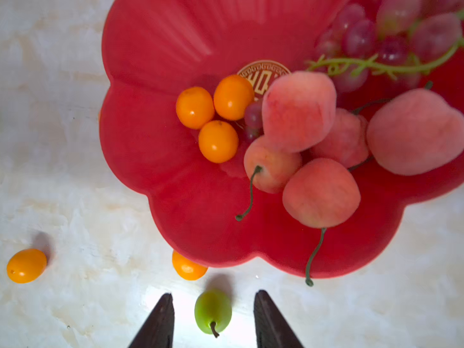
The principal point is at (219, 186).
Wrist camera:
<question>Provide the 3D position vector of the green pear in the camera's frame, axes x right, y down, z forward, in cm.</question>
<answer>-0.1, 9.7, 16.8</answer>
